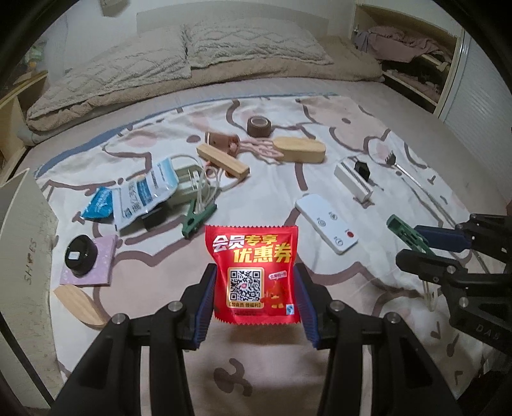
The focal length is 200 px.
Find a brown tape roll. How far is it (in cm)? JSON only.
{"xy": [258, 126], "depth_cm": 30.7}
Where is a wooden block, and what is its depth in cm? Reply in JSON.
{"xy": [222, 160], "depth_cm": 25.8}
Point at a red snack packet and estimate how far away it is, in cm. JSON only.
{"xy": [255, 275], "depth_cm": 11.7}
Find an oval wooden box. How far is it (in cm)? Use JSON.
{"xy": [301, 149], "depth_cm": 27.7}
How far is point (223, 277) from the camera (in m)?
0.117
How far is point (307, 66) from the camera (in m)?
0.644
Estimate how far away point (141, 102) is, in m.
0.496
